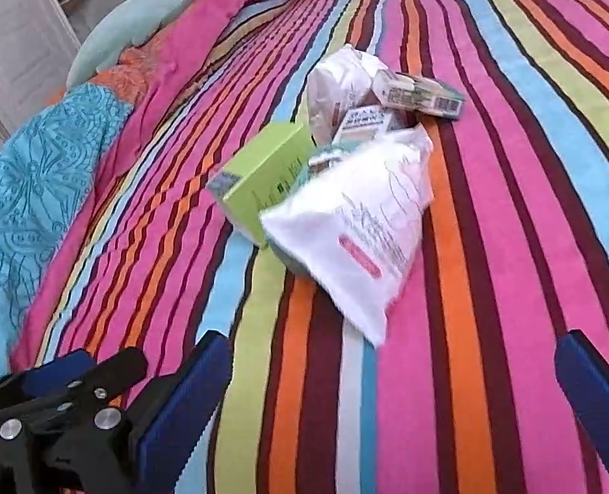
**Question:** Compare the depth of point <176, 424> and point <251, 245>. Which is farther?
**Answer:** Point <251, 245>.

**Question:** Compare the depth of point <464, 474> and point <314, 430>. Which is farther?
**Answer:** Point <314, 430>.

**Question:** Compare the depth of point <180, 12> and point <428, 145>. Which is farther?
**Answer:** Point <180, 12>.

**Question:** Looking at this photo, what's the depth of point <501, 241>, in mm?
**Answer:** 210 mm.

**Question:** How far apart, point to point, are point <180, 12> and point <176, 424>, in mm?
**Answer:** 962 mm.

